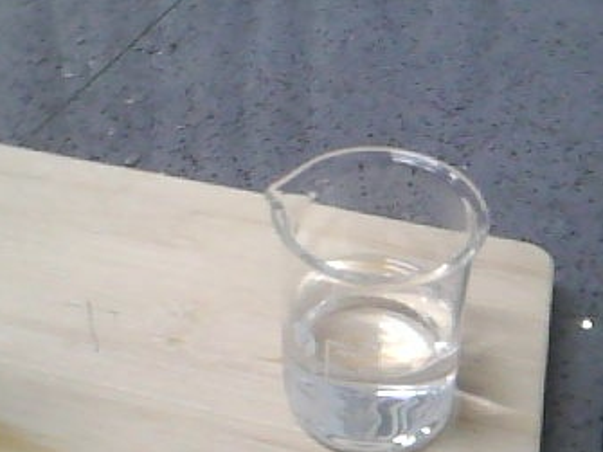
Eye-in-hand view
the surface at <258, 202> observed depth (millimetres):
299
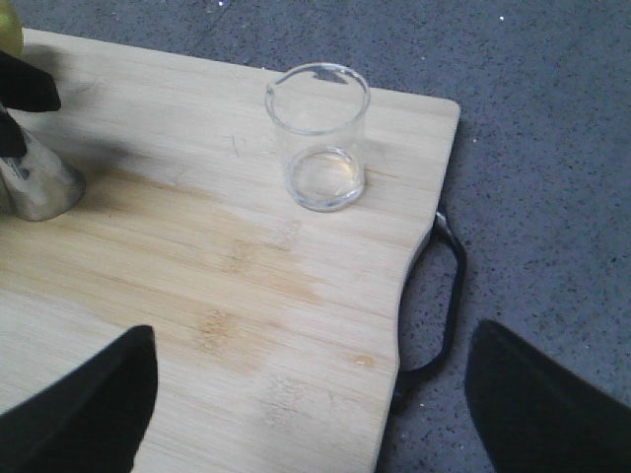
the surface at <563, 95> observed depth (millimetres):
330
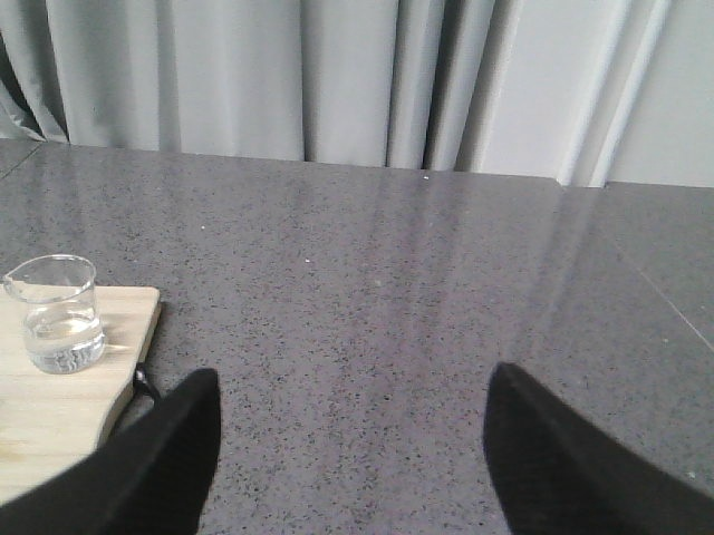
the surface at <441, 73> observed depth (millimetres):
701
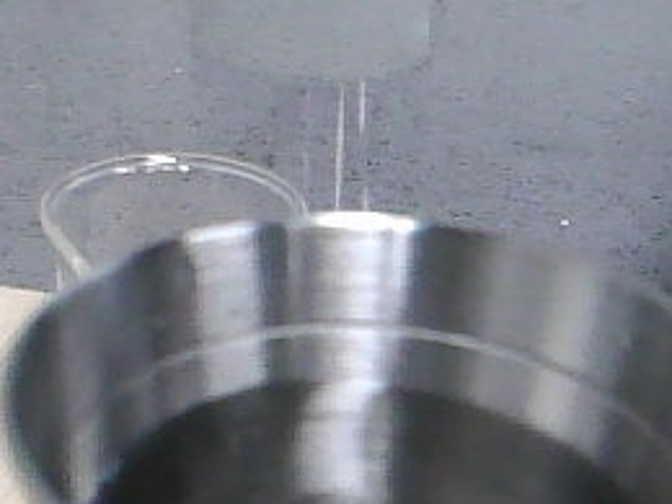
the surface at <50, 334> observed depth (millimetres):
81
